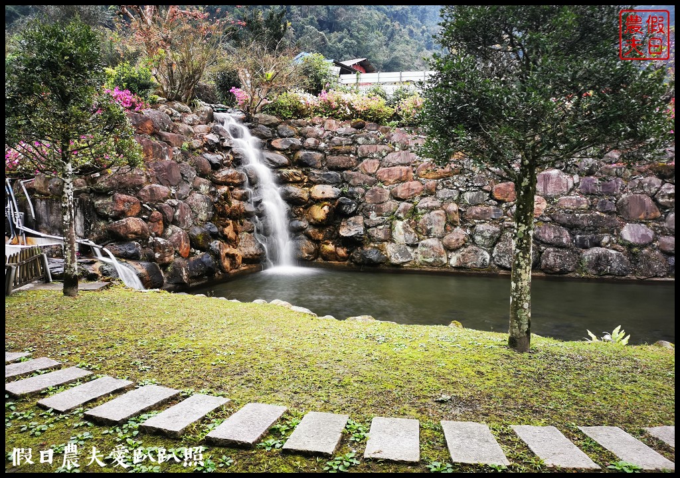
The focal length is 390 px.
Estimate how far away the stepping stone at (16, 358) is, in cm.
367.0
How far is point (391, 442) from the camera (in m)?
2.406
